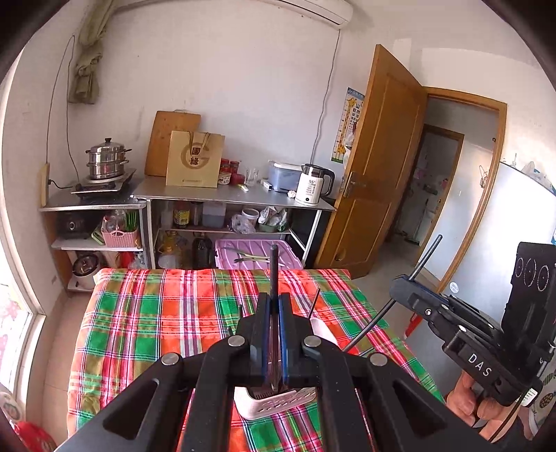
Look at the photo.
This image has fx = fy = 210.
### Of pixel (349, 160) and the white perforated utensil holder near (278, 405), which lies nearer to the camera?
From the camera's viewpoint, the closer of pixel (349, 160) and the white perforated utensil holder near (278, 405) is the white perforated utensil holder near (278, 405).

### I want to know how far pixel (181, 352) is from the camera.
The range from the camera to pixel (181, 352) is 34.1 cm.

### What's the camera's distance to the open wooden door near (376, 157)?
The photo places the open wooden door near (376, 157) at a depth of 127.1 cm.

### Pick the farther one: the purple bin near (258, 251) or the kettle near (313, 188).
Out of the purple bin near (258, 251) and the kettle near (313, 188), the one further from the camera is the purple bin.

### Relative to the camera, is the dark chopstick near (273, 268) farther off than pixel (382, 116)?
no

